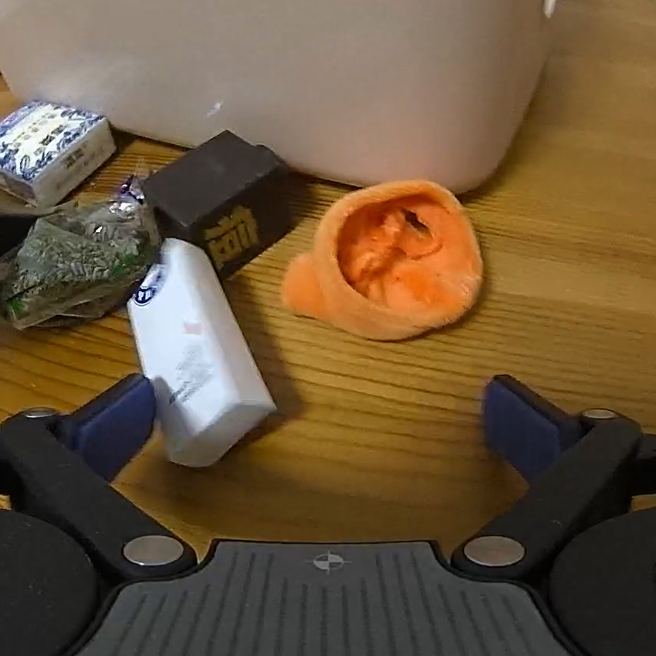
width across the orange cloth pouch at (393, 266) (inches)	2.4
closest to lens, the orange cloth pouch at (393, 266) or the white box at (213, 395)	white box
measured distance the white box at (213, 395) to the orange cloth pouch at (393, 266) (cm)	6.6
